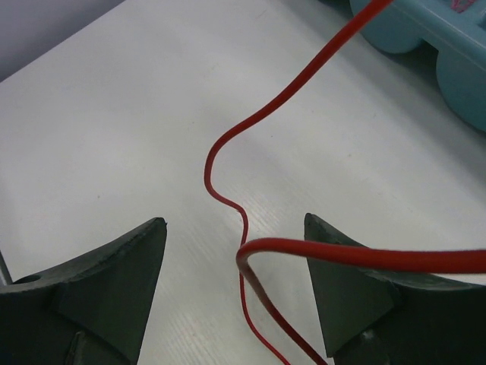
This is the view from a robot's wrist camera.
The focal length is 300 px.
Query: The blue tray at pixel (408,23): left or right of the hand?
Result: Right, that's it.
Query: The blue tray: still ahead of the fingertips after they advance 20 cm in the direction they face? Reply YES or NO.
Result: NO
